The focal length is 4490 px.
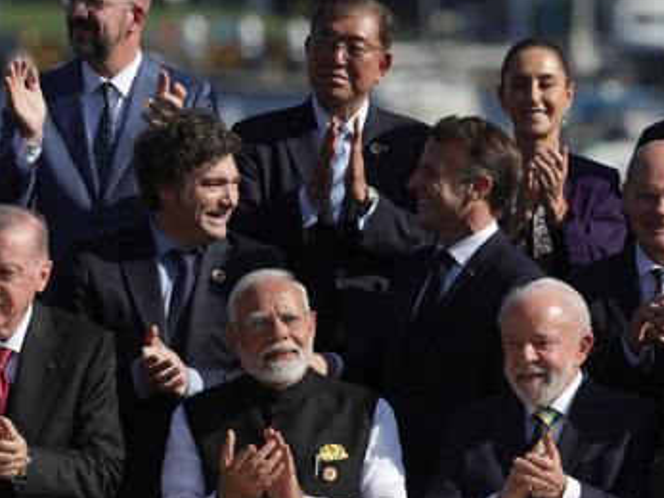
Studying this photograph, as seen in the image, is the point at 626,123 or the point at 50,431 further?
the point at 626,123

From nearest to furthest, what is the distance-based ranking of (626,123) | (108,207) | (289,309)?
(289,309) < (108,207) < (626,123)

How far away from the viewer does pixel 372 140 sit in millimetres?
16195

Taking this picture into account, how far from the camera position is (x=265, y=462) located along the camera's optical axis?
42.2 ft

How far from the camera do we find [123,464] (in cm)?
1426

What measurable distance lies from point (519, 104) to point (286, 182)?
2.93 ft

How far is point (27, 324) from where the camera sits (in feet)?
45.8

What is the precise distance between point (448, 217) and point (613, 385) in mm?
759

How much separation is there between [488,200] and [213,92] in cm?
235

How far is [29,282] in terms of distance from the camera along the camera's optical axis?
13.7 meters

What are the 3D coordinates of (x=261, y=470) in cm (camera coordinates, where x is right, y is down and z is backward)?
(-20, 63, -1287)

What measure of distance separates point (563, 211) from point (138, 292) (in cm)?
177

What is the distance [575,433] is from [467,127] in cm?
145

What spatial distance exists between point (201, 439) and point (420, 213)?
4.36 feet

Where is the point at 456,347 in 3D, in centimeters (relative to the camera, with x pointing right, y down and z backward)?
(40, 32, -1451)

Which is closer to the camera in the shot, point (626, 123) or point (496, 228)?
point (496, 228)

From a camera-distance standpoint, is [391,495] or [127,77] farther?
[127,77]

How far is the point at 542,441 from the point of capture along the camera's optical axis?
13013 mm

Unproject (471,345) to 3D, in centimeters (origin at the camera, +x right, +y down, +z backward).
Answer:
(45, 31, -1451)

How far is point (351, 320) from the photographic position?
15610mm

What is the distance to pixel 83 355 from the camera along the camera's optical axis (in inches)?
547

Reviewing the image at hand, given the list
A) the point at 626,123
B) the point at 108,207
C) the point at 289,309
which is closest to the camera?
the point at 289,309

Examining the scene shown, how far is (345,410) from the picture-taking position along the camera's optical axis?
45.3 ft
